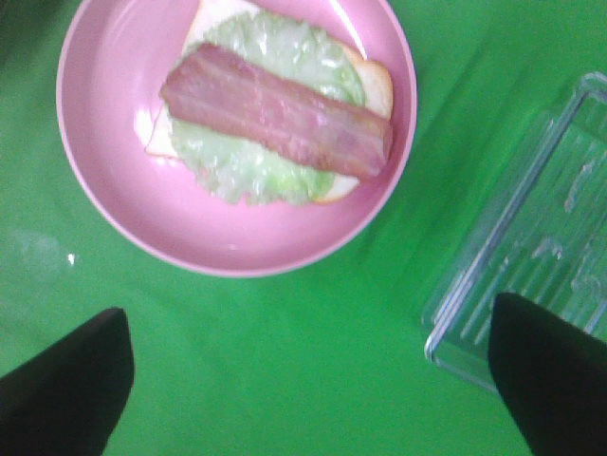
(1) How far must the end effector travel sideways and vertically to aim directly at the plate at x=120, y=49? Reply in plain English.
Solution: The alignment correction needed for the plate in the gripper's own frame is 10.5 centimeters to the left and 6.0 centimeters up.
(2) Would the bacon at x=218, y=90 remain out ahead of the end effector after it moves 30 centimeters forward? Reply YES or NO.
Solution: NO
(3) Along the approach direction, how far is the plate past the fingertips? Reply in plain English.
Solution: Projected onto the approach axis, the distance from the fingertips to the plate comes to 20.2 centimeters.
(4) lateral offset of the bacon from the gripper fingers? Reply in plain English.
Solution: I need to move sideways to line up with the bacon, and the move is 4.5 centimeters to the left.
